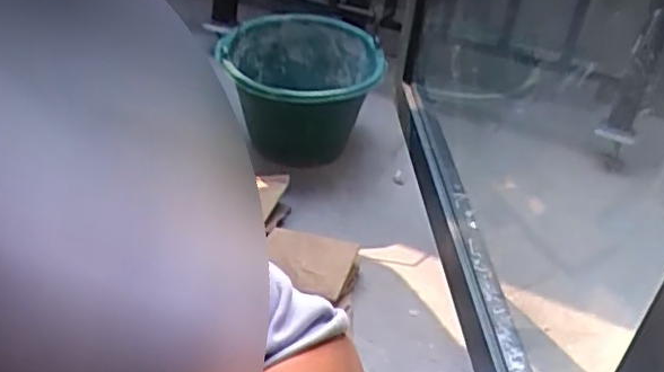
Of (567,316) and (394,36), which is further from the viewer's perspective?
(394,36)

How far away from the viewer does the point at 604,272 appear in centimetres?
111.3

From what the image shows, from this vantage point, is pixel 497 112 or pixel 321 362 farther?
pixel 497 112

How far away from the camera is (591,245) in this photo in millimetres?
1128

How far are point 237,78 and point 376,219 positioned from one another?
0.964 feet

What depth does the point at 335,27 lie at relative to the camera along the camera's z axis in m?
1.09

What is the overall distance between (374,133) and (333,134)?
314 millimetres

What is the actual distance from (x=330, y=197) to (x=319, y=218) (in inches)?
1.55

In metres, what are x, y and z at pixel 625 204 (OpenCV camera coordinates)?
(0.492, 0.031, 1.201)

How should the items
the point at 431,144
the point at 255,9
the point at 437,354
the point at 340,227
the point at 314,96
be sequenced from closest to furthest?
1. the point at 431,144
2. the point at 437,354
3. the point at 314,96
4. the point at 340,227
5. the point at 255,9

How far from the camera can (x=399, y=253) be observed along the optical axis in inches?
40.24

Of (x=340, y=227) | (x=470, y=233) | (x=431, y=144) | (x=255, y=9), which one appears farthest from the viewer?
(x=255, y=9)

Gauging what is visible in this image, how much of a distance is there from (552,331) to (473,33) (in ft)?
1.59

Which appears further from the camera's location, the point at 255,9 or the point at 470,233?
the point at 255,9

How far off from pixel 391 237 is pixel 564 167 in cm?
36.5

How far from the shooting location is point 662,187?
1205 mm

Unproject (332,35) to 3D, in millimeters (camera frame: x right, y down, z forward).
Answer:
(1, -235, 1110)

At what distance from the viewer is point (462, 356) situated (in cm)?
89.7

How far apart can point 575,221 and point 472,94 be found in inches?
10.39

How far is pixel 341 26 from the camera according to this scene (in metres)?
1.12

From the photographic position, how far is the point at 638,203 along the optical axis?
119.7 cm

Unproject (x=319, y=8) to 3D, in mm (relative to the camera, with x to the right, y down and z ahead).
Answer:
(-21, -286, 1144)

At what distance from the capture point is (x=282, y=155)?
1115 millimetres
